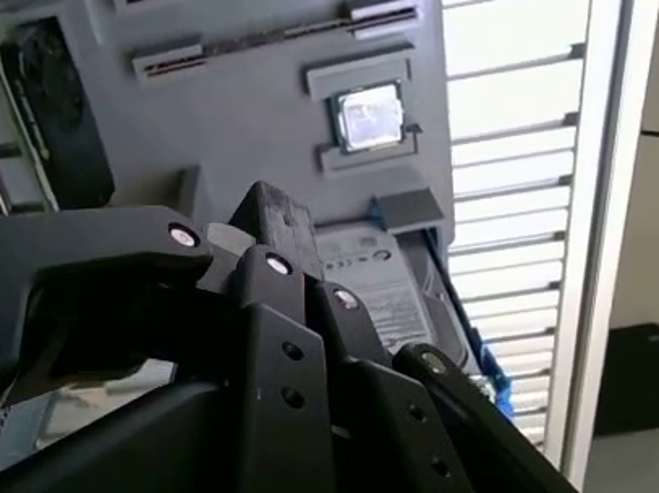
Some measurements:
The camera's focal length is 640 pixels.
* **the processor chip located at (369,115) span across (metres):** 0.03
